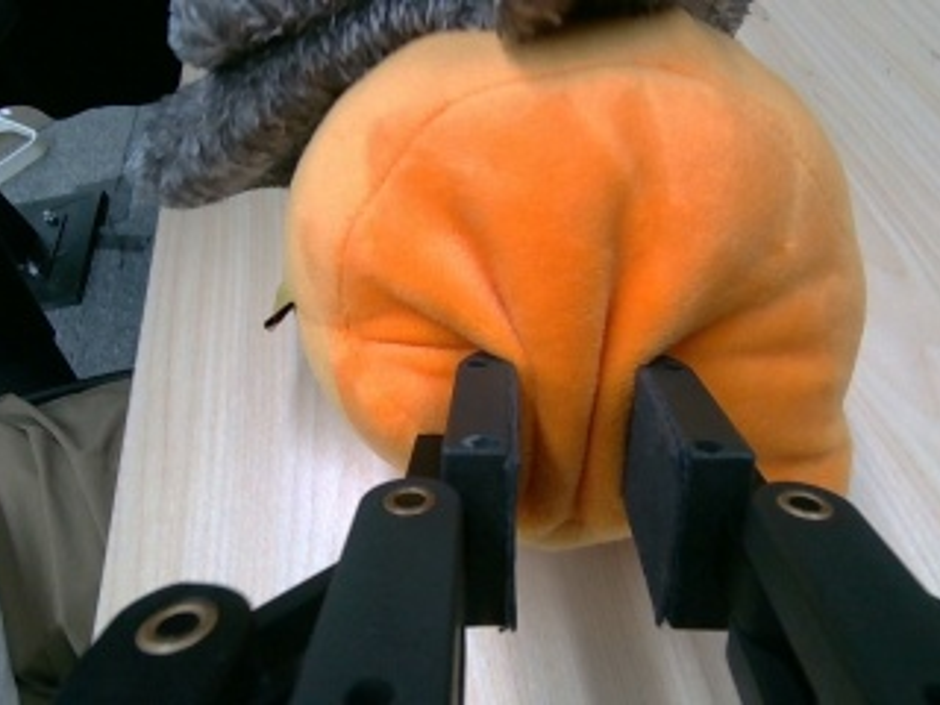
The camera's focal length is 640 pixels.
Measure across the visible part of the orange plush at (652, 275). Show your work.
Physical size ≈ 8.5 cm
Edge pixels: (298, 309), (859, 256)
Size in the image = sqrt((859 - 298)^2 + (309 - 256)^2) = 563 px
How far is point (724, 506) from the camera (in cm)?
7.3
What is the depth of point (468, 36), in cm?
9.3
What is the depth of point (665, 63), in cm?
8.6
